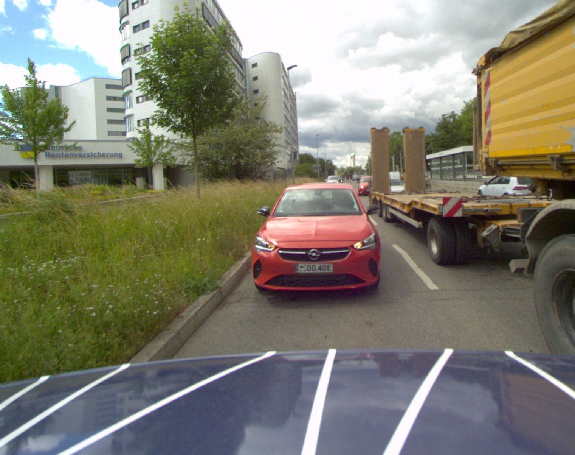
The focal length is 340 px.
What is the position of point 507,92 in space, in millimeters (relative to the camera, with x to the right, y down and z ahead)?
(1931, -1160, 2640)

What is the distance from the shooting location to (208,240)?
23.4 feet

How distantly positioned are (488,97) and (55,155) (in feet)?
135

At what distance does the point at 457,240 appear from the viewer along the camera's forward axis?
5.09 metres

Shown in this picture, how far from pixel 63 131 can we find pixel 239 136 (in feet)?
29.1

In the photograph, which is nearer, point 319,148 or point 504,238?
point 504,238

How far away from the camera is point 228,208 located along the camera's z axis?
8.29 meters

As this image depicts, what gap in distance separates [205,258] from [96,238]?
7.20 ft

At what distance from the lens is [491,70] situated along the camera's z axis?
2842 millimetres

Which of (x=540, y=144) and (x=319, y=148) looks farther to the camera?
(x=319, y=148)

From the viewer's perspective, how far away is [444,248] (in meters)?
5.08

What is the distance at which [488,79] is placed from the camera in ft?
9.87

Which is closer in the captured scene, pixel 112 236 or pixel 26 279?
pixel 26 279

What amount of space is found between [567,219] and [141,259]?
231 inches

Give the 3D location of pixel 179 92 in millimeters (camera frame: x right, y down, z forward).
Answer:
(-3156, -4076, 10376)

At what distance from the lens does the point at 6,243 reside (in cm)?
701

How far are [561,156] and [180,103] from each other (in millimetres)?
10369

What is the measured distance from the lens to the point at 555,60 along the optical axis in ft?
6.45

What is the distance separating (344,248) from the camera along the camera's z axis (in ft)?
13.7

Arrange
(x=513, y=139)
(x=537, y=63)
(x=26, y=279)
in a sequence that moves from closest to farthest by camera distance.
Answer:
1. (x=537, y=63)
2. (x=513, y=139)
3. (x=26, y=279)

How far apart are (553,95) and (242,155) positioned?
56.0ft

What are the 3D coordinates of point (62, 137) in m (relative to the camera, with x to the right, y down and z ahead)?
(-10.27, -4.28, 17.20)

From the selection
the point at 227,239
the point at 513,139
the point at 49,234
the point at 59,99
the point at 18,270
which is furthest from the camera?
the point at 59,99
